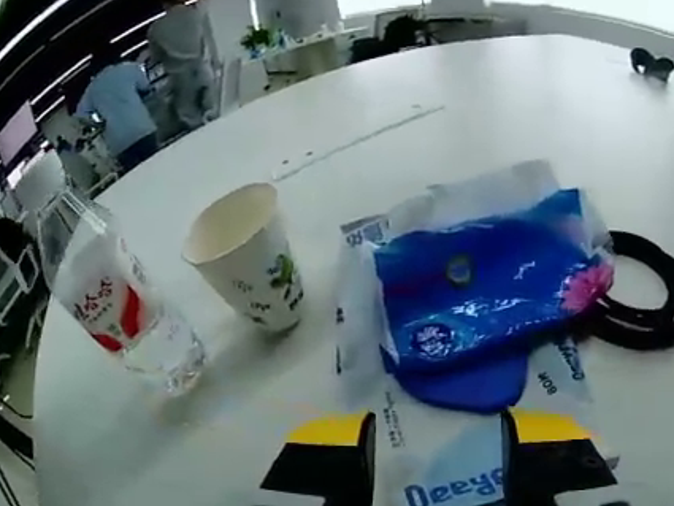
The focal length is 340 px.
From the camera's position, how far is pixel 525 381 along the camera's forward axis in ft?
0.465

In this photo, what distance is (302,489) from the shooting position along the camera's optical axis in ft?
0.210

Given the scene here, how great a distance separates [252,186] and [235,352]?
0.114 metres

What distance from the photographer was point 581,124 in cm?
35.2

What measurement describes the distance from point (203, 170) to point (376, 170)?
33.1 centimetres

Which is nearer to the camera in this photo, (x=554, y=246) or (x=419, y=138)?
(x=554, y=246)

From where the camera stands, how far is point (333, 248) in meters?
0.278

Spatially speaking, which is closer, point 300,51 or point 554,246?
point 554,246

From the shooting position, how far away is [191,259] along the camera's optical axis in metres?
0.180

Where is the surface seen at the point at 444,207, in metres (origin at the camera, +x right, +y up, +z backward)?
(0.058, 0.026, -0.176)

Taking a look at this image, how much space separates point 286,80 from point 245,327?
5233mm

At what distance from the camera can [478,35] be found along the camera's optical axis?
6.198 ft

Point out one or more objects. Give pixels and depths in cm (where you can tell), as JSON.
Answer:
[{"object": "cable", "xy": [649, 297]}, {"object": "plastic packet", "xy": [443, 492], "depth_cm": 11.1}, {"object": "paper cup", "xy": [249, 262], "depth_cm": 17.9}, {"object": "blue bag", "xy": [482, 302], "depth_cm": 16.5}, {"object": "water bottle", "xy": [126, 308]}]

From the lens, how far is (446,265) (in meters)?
0.173

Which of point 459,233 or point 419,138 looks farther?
point 419,138

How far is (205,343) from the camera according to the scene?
241 millimetres

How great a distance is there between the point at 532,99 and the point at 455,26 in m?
2.223

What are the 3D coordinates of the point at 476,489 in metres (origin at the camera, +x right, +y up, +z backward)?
(0.052, -0.100, -0.107)
